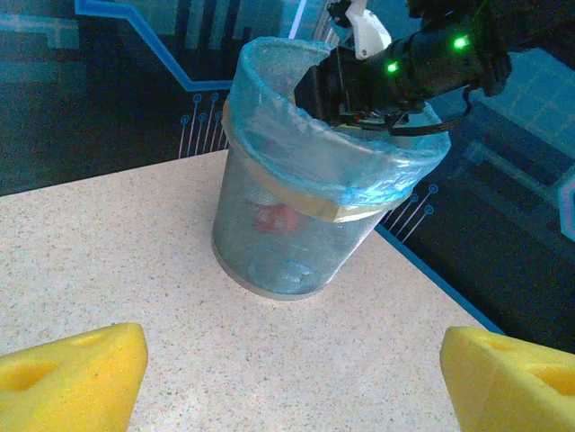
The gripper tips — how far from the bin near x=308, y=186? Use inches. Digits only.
10.4
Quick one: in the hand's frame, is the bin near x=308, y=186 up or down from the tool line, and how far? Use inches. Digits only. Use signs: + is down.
2.4
